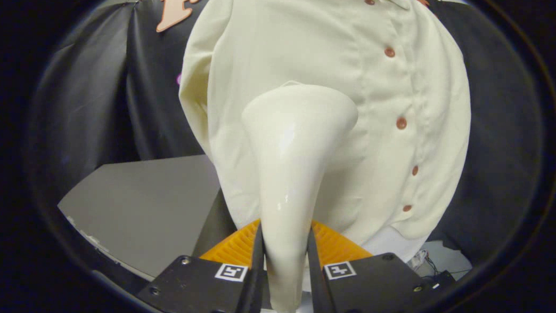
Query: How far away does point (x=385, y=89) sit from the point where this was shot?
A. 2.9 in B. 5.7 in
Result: B.
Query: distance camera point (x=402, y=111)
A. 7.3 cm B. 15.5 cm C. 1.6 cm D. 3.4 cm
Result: B.
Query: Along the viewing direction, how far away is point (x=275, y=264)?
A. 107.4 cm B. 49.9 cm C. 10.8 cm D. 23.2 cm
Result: C.
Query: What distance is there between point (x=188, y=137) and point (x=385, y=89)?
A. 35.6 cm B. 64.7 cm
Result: B.
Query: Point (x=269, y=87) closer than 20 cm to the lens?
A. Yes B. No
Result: A.
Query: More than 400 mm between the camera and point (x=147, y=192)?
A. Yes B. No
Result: B.
